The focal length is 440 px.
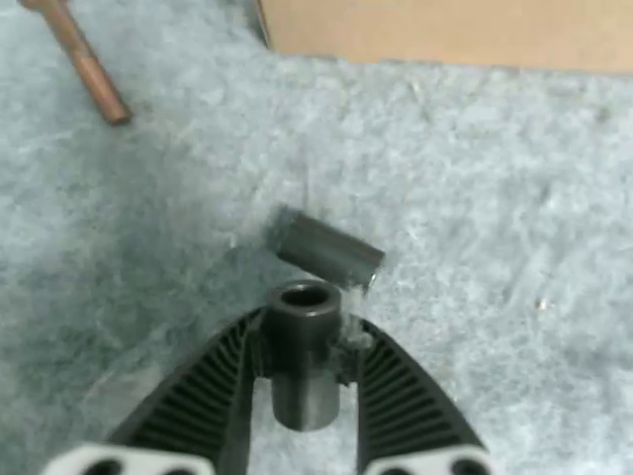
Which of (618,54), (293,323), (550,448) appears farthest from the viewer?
(618,54)

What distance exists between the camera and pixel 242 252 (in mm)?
158

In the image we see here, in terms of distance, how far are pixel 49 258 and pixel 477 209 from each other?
0.15 metres

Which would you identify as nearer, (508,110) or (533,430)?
(533,430)

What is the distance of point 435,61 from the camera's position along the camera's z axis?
175 millimetres

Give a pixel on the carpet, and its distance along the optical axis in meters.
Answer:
(514, 198), 0.161 meters

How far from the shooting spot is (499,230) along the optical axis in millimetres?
158

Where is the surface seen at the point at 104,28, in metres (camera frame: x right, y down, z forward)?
(-0.091, -0.086, 0.183)

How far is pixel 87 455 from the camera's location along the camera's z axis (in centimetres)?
7.0

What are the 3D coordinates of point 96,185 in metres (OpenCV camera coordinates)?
(-0.085, -0.019, 0.166)

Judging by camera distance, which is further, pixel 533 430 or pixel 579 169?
pixel 579 169

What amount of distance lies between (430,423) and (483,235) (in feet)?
0.29

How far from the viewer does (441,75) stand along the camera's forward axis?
174 millimetres

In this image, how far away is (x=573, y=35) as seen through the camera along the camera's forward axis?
154 mm

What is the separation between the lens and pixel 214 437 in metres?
0.08

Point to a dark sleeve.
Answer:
(302, 380)

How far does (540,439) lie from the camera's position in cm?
14.0

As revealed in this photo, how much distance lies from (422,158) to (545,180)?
45 mm

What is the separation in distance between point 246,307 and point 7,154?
11.0cm
